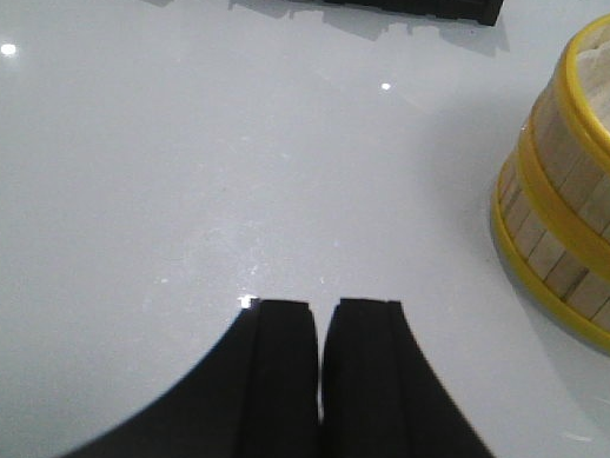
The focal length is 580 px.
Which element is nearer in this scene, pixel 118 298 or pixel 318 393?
pixel 318 393

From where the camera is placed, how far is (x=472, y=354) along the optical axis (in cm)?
35.6

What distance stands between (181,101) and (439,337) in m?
0.281

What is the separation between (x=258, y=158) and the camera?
17.59 inches

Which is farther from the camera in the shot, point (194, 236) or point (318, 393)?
point (194, 236)

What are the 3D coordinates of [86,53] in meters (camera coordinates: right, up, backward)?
(-0.191, 0.154, -0.510)

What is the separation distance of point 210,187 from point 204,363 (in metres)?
0.342

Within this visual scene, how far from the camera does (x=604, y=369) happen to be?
0.358 m

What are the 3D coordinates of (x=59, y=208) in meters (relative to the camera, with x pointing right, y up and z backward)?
(-0.167, 0.014, -0.400)

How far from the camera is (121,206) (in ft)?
1.331

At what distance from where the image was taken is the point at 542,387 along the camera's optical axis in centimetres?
34.6

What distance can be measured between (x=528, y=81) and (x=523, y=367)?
0.305 m

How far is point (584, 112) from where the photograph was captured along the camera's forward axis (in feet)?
1.030

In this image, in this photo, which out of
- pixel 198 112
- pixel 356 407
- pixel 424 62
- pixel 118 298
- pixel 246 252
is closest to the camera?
pixel 356 407

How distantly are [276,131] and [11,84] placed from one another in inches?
8.56

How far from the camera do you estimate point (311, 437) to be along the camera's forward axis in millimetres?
77

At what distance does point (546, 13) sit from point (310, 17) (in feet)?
0.875

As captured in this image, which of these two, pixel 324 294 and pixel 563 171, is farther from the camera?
pixel 324 294

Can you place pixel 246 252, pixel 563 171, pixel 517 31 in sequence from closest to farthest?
pixel 563 171
pixel 246 252
pixel 517 31

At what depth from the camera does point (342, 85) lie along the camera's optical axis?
515 millimetres

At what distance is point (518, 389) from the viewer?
345 millimetres

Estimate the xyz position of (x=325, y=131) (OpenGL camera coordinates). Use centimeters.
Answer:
(1.7, 8.1, -47.5)

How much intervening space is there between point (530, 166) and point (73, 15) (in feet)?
1.416
